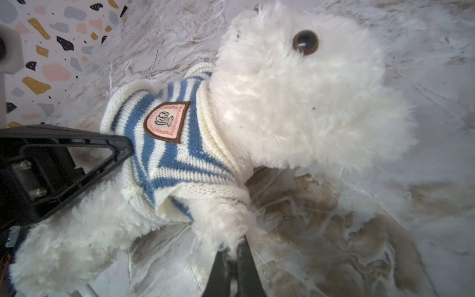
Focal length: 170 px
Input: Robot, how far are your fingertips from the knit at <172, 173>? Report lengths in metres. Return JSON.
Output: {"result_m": 0.053}
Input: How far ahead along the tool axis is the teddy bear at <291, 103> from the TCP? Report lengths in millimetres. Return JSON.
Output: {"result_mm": 38}
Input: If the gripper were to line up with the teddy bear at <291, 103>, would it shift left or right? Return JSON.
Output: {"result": "right"}
